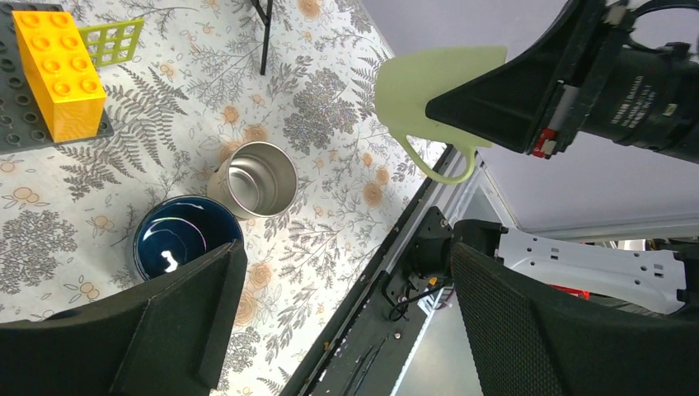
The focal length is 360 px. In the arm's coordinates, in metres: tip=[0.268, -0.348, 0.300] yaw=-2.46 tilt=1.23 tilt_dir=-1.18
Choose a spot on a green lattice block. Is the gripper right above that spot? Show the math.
Green lattice block: pixel (111, 40)
Spot straight below the gripper: (175, 273)
Error right in the image ~ -0.090 m
Error up in the image ~ 0.193 m
Image right, in the arm's axes = (cos(yaw), sin(yaw)) = (cos(-2.46), sin(-2.46)) = (-0.777, -0.630)
Image up, in the arm's axes = (-sin(yaw), cos(yaw)) = (0.630, -0.777)
Move = error right * image right + error up * image up = -0.090 * (-0.777, -0.630) + 0.193 * (0.630, -0.777) = (0.192, -0.093) m
New position = tip + move = (0.268, -0.348) + (0.192, -0.093) = (0.460, -0.441) m
Length of the move = sqrt(0.192**2 + (-0.093)**2) = 0.213 m
Lined up (within 0.02 m)? 0.213 >= 0.02, so no
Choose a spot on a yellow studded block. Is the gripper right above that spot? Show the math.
Yellow studded block: pixel (57, 71)
Spot straight below the gripper: (175, 273)
Error right in the image ~ -0.116 m
Error up in the image ~ 0.127 m
Image right, in the arm's axes = (cos(yaw), sin(yaw)) = (cos(-2.46), sin(-2.46)) = (-0.777, -0.630)
Image up, in the arm's axes = (-sin(yaw), cos(yaw)) = (0.630, -0.777)
Move = error right * image right + error up * image up = -0.116 * (-0.777, -0.630) + 0.127 * (0.630, -0.777) = (0.170, -0.026) m
New position = tip + move = (0.268, -0.348) + (0.170, -0.026) = (0.438, -0.374) m
Length of the move = sqrt(0.170**2 + (-0.026)**2) = 0.172 m
Lined up (within 0.02 m)? 0.172 >= 0.02, so no
